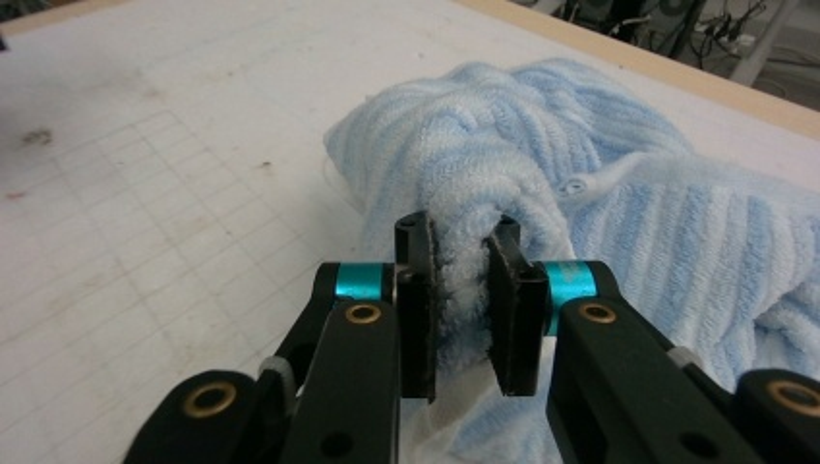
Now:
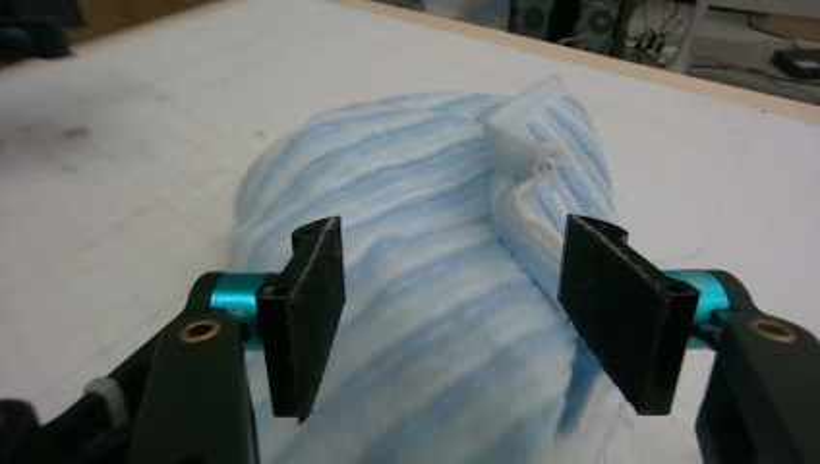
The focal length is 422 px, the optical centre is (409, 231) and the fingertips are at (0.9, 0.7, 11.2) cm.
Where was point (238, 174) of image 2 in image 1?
[230, 233]
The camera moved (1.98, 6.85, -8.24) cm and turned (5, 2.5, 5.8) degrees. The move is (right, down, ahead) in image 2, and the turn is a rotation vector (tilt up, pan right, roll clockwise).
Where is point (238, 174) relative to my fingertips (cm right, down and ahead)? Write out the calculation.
In image 1: (230, 233)
Lens distortion: small
Corrected for the turn = (230, 233) rotated by (-5, -2.5, -5.8) degrees = (210, 290)
Shift in y = 290 - 174 = 116 px
Pixels from centre = 290 - 231 = 59 px
Depth = (focal length · move down - pixels from centre · move ahead) / shift = (422 · 6.85 - 59 · (-8.24)) / 116 = (2890.7 - (-486.16)) / 116 = 3376.86 / 116 = 29.1 cm
Right of the camera = (x - centre x) · depth / focal length = (238 - 409) · 29.1 / 422 = -11.8 cm
Down from the camera = (y - centre y) · depth / focal length = (174 - 231) · 29.1 / 422 = -3.9 cm
From the fingertips = (right, down, depth) - fingertips = (-11.8, -3.9, 29.1) - (0.9, 0.7, 11.2) = (-12.7, -4.6, 17.9) cm
If I closed now, would that point be between the fingertips? no
